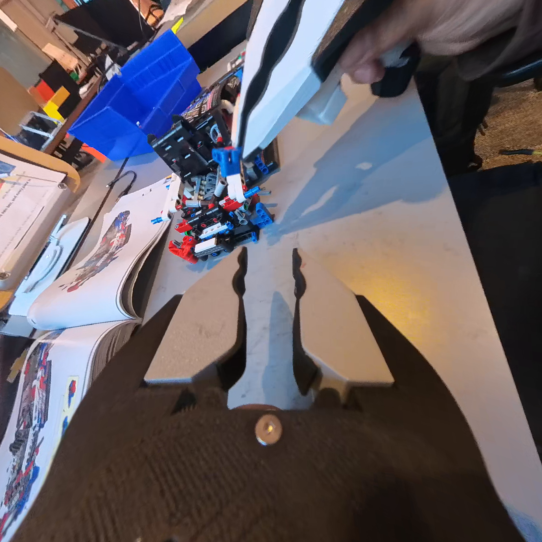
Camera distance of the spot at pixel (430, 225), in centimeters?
14.9 centimeters
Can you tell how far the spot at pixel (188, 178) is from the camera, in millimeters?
250 millimeters
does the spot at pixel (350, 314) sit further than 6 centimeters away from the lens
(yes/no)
yes
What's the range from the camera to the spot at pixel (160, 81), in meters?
0.551 meters
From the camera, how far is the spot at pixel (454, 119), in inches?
23.7 inches
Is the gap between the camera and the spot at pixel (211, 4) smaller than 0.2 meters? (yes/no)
no
